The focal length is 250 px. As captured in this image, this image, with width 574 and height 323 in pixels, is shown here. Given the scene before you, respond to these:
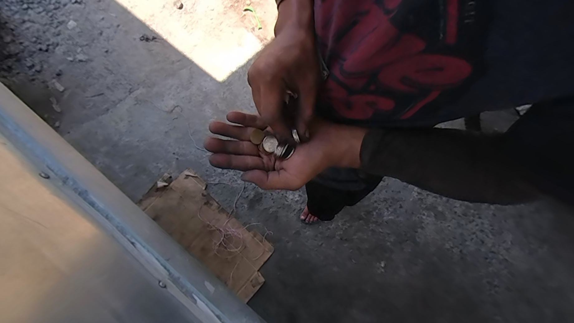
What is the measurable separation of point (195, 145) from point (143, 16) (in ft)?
3.197

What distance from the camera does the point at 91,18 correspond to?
1628mm

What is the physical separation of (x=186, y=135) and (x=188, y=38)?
65.8cm

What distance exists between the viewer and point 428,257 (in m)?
1.240

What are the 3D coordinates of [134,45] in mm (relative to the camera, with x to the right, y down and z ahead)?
(-987, -751, 1600)

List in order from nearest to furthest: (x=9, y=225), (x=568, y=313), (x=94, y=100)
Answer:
1. (x=9, y=225)
2. (x=568, y=313)
3. (x=94, y=100)

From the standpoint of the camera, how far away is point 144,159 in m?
1.419

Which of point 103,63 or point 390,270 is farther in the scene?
point 103,63

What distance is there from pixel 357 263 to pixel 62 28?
2.341m

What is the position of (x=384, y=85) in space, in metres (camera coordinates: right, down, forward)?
(0.101, -0.078, 0.257)

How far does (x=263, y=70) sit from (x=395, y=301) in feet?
4.417

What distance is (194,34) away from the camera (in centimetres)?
160.1

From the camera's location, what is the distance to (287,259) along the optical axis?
4.136 ft

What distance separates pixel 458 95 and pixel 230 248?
1212mm

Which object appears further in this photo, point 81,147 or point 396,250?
point 81,147

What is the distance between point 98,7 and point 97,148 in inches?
38.70

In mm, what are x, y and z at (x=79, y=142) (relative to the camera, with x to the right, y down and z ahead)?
(-1223, -115, 1462)

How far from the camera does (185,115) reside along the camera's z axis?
1478mm

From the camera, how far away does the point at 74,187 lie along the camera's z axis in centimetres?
33.9

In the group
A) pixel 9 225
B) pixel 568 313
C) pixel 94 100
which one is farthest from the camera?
pixel 94 100

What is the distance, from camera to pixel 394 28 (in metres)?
0.194

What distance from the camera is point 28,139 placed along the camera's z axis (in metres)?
0.356
